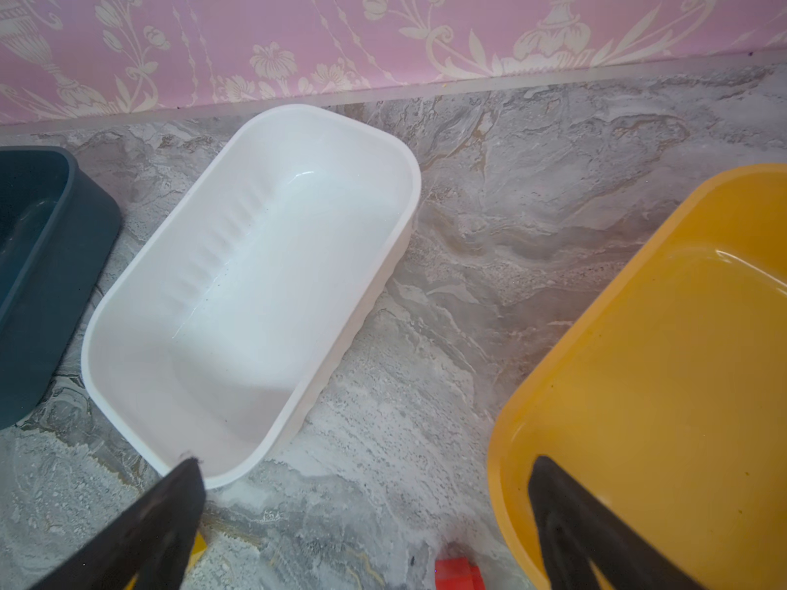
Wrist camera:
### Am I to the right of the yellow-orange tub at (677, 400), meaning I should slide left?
Nope.

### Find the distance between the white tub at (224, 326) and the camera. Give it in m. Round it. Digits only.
0.28

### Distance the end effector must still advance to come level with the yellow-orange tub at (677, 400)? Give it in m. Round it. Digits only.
0.09

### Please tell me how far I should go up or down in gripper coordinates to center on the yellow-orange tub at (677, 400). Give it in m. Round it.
0.06 down

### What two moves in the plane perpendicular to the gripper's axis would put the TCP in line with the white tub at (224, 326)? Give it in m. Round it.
0.11 to the left, 0.07 down

